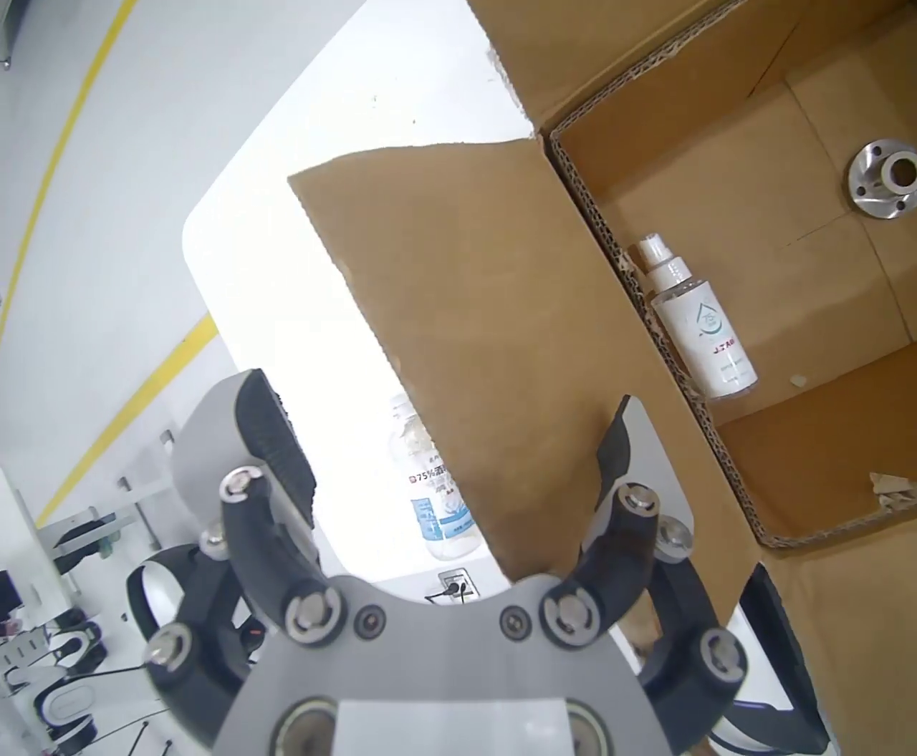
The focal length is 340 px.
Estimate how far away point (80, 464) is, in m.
2.147
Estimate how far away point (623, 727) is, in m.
0.048
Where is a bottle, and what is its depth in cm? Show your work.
Pixel: (692, 316)
Edges: (648, 235), (736, 394)
Span in pixels = √((736 − 648)² + (394 − 235)²) = 182 px
Real span ≈ 13.5 cm
Distance from the camera = focal length × real span ÷ span in pixels = 340 × 13.5 ÷ 182 = 25.2 cm
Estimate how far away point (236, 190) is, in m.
0.430
